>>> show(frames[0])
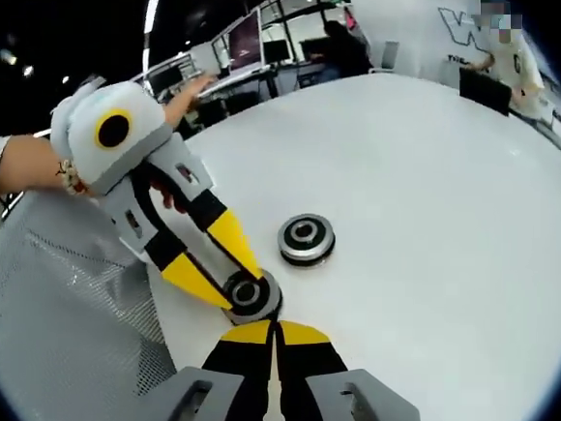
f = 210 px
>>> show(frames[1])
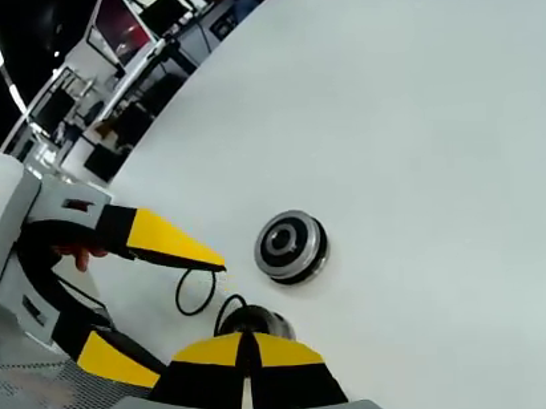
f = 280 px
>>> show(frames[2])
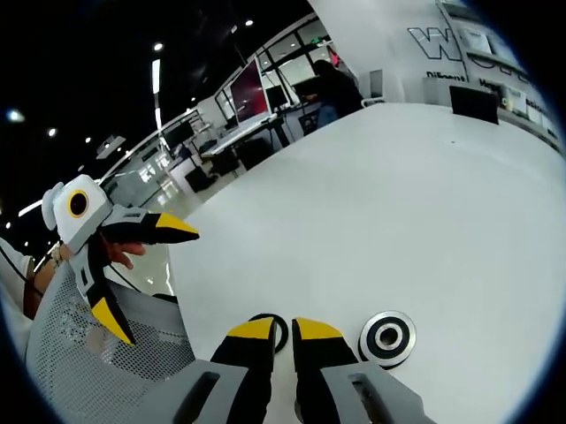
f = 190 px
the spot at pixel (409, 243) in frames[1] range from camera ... 13.4 cm.
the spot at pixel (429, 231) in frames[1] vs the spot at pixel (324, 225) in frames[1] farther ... The spot at pixel (324, 225) in frames[1].
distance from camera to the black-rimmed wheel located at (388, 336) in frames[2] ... 9.6 cm.
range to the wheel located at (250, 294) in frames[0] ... 12.4 cm.
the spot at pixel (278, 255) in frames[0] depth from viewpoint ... 16.3 cm.
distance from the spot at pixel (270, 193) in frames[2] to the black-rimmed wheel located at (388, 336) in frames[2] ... 31.9 cm.
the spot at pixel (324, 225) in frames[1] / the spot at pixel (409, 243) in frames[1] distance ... 5.6 cm.
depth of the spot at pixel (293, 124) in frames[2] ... 186.6 cm.
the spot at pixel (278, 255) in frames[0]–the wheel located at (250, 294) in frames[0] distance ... 4.6 cm.
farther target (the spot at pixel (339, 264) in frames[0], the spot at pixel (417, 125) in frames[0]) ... The spot at pixel (417, 125) in frames[0].
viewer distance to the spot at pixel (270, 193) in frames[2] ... 36.5 cm.
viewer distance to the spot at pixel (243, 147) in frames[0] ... 34.4 cm.
